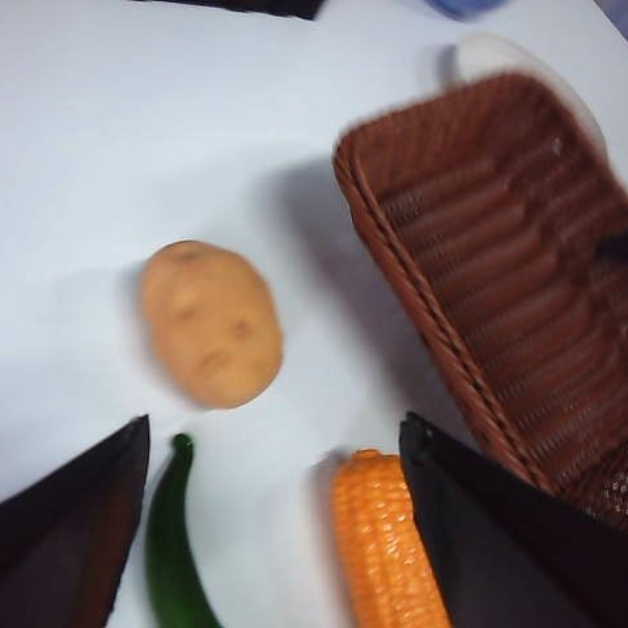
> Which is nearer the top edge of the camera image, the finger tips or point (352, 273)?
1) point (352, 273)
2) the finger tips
1) point (352, 273)
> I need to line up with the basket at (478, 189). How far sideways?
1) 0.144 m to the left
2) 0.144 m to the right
2) 0.144 m to the right
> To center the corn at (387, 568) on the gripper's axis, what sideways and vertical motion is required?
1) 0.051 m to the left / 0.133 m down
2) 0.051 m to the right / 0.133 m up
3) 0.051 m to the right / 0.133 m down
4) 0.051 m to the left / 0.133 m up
3) 0.051 m to the right / 0.133 m down
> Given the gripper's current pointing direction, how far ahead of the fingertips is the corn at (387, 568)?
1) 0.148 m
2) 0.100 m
2) 0.100 m
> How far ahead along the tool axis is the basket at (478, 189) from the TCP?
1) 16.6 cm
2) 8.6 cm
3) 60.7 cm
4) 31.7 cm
4) 31.7 cm
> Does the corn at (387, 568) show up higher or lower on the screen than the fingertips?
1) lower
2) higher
1) lower
